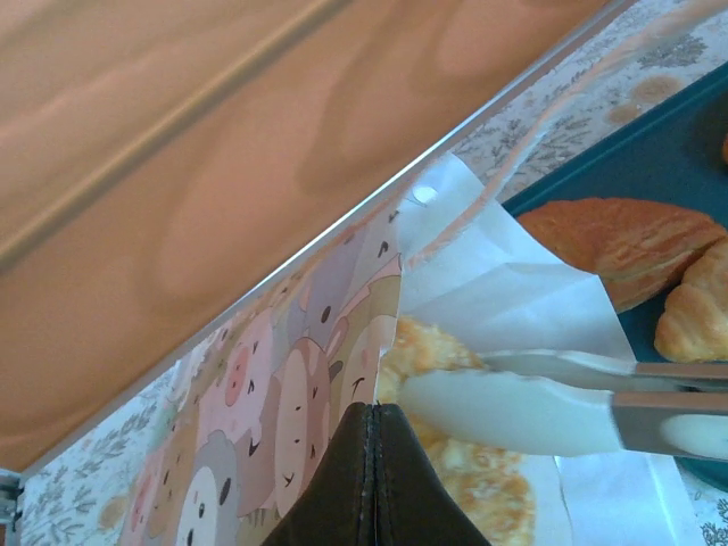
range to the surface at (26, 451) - 20.0 in
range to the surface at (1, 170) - 14.1 in
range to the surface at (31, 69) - 13.2 in
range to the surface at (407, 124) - 20.4 in
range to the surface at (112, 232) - 16.8 in
